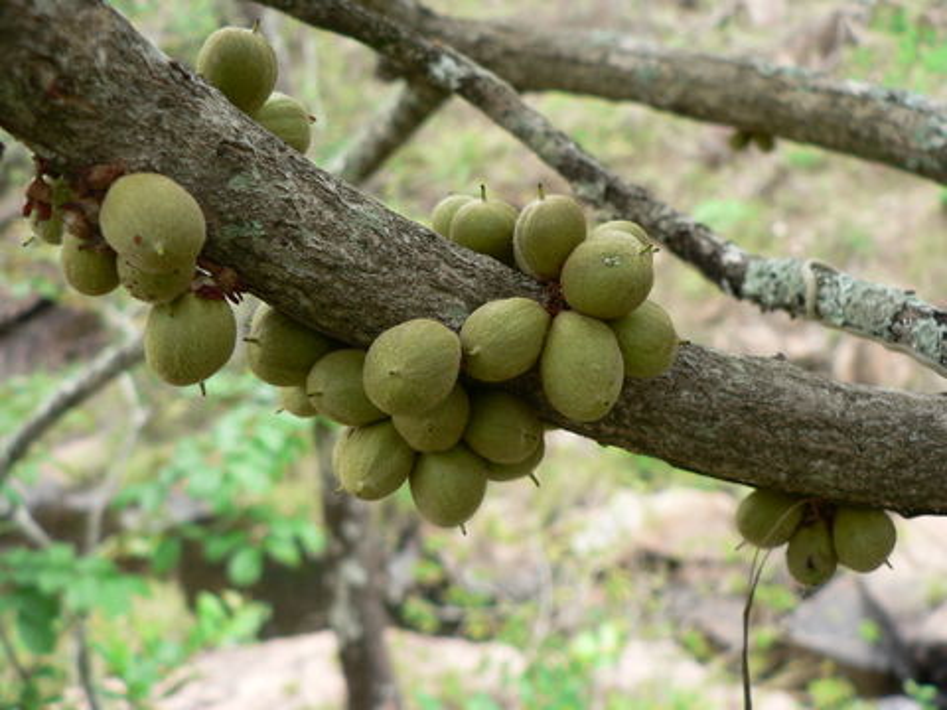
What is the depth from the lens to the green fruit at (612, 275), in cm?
42.2
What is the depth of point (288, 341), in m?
0.43
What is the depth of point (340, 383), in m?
0.42
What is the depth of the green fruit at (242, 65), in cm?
43.2
